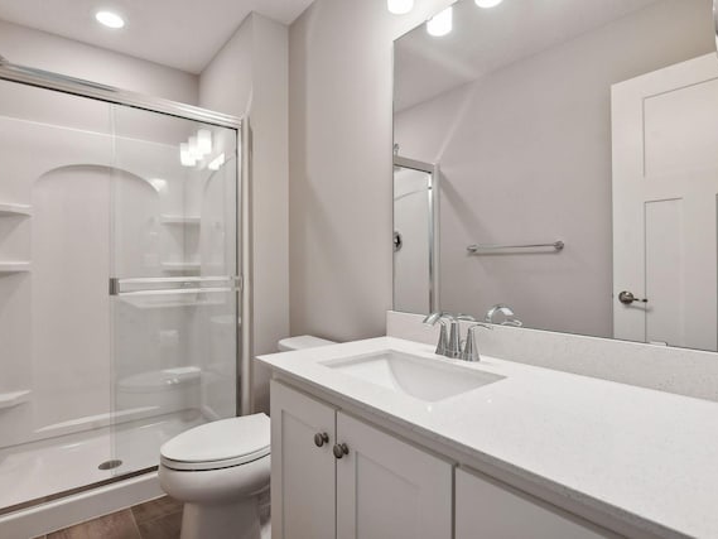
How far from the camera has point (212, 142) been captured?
230 centimetres

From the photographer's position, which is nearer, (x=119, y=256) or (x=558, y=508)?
(x=558, y=508)

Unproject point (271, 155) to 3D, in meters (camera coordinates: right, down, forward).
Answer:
(-0.51, -0.67, 2.32)

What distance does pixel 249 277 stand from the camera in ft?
7.47

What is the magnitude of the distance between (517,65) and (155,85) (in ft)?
8.66

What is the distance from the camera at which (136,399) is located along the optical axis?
2.19 metres

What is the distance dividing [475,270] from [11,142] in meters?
2.74

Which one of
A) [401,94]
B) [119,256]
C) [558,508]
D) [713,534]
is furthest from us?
[119,256]

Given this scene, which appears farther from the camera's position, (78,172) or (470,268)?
(78,172)

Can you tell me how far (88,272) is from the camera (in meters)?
2.57

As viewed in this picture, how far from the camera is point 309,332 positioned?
7.19 feet

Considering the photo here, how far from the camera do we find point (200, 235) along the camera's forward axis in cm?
229

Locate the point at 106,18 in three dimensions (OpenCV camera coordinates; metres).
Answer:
(-1.47, -1.47, 2.28)

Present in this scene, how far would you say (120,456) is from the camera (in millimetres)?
2074

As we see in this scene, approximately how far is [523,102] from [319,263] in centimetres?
123

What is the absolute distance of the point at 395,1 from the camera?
159 centimetres

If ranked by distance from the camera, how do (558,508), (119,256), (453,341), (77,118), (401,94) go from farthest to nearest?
(77,118), (119,256), (401,94), (453,341), (558,508)

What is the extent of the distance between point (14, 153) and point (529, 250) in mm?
2874

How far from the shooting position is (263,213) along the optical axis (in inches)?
89.7

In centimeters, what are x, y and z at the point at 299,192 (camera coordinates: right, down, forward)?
(-34, -44, 228)

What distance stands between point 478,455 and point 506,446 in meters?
0.05

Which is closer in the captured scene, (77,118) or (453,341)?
(453,341)

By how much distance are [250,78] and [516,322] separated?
1.97 m
